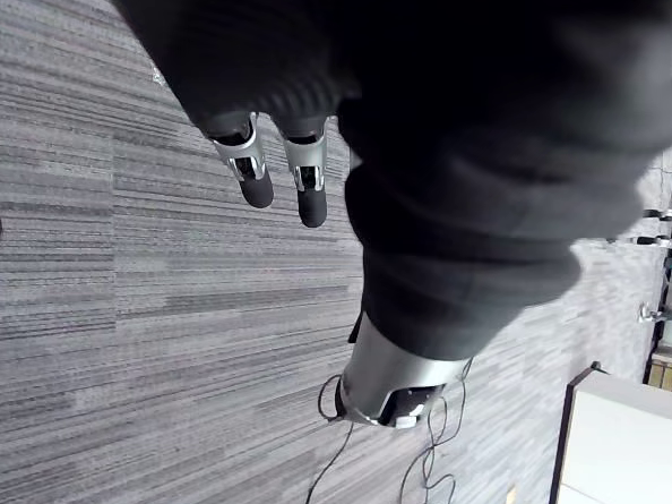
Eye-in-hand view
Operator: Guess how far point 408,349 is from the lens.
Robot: Approx. 7.6 cm
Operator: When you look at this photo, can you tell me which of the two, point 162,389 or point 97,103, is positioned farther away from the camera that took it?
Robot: Point 162,389
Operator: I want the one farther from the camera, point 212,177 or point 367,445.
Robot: Point 367,445
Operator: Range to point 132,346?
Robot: Approx. 53.0 cm
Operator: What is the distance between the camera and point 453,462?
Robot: Approx. 121.1 cm
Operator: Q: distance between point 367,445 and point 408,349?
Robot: Approx. 96.9 cm
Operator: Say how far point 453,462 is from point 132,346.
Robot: Approx. 118.6 cm
